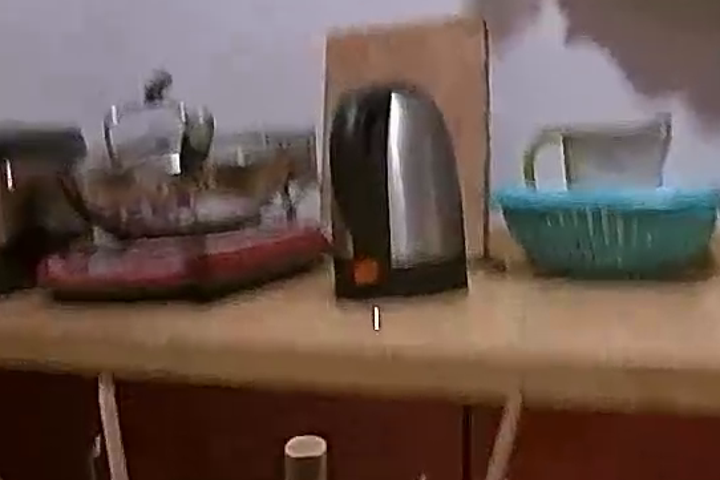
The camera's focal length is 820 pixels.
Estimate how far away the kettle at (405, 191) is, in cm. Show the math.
Actual size ≈ 14.4 cm
Opposite edges: (328, 197), (461, 187)
Size in the image = √((461 - 328)² + (197 - 187)²) = 133 px
Depth = focal length · actual size / size in the image = 820 · 14.4 / 133 = 88.8 cm
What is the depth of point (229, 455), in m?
0.775
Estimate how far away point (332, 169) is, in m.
0.823
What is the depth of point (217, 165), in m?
0.928
